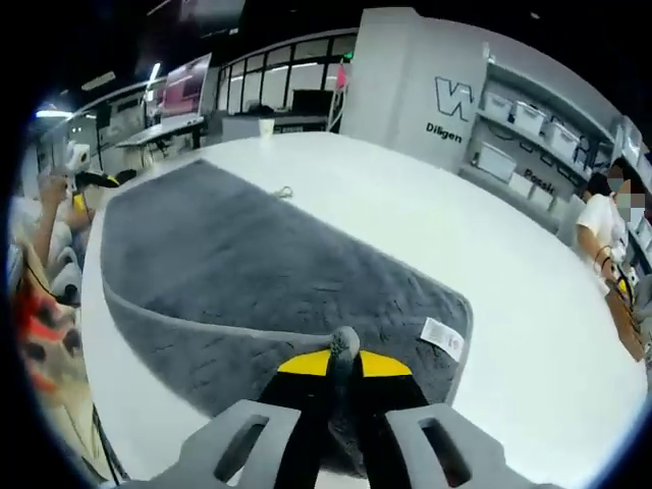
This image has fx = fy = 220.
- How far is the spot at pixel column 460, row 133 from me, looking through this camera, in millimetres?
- In this image, the depth of the spot at pixel column 460, row 133 is roughly 1896 mm.
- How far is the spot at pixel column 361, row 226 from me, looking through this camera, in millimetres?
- In this image, the depth of the spot at pixel column 361, row 226 is roughly 331 mm.
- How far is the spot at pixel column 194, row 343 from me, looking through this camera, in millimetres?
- In this image, the depth of the spot at pixel column 194, row 343 is roughly 143 mm.
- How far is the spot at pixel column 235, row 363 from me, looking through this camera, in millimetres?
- In this image, the depth of the spot at pixel column 235, row 363 is roughly 141 mm.
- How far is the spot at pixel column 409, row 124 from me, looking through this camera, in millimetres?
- In this image, the depth of the spot at pixel column 409, row 124 is roughly 2208 mm.
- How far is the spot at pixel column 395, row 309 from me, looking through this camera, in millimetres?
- In this image, the depth of the spot at pixel column 395, row 309 is roughly 207 mm.
